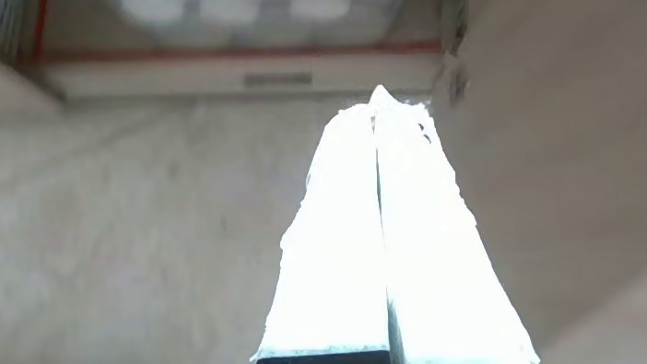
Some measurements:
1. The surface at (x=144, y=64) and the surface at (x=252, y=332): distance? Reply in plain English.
About 318 millimetres apart.
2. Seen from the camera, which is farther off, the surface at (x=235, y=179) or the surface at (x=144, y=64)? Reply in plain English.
The surface at (x=235, y=179) lies farther out.
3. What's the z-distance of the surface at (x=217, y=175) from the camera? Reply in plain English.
Estimated at 707 millimetres.
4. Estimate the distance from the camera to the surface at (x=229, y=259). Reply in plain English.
The camera is 690 millimetres from the surface at (x=229, y=259).
